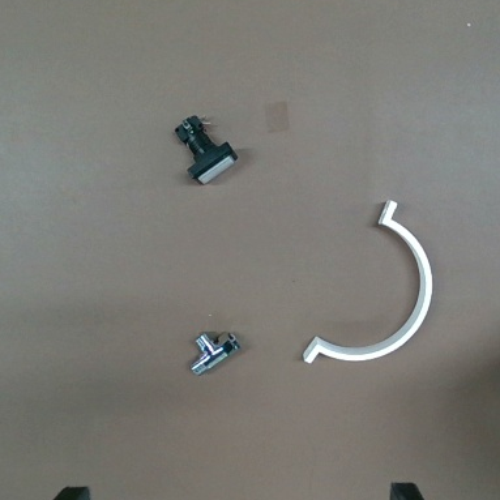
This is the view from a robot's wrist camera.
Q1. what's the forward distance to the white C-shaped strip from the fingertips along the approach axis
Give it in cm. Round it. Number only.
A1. 39

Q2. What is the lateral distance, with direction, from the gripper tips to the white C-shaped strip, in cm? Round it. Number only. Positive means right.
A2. 10

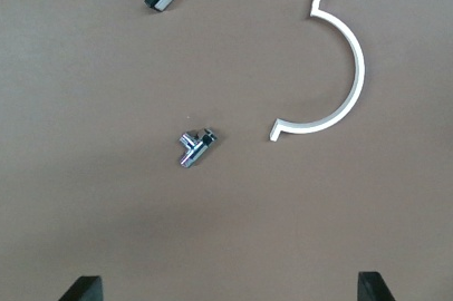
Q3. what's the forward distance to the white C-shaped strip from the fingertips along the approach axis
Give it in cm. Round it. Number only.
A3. 40

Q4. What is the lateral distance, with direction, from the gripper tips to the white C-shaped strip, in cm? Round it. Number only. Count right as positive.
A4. 9

